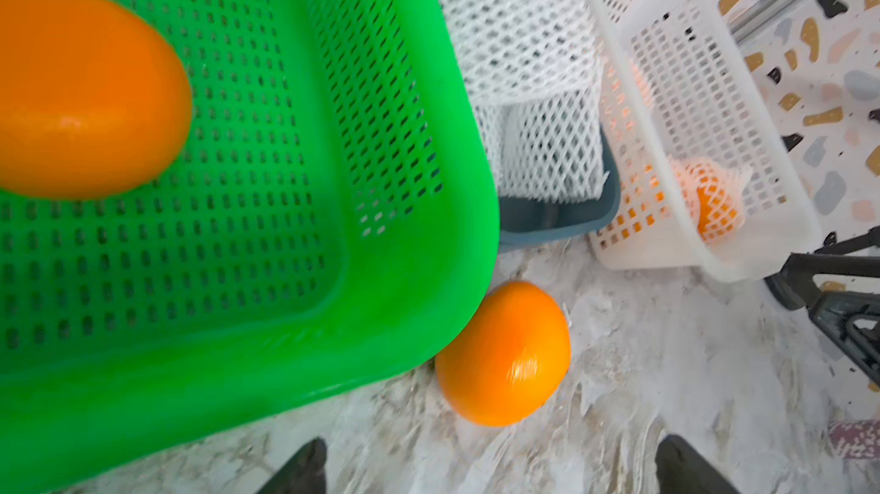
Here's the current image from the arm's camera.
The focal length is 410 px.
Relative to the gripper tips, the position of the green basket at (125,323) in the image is higher.
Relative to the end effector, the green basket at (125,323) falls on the left.
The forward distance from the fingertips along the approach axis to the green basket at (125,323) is 7.1 centimetres.
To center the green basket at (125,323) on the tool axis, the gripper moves 14.9 centimetres to the left and 2.0 centimetres down.
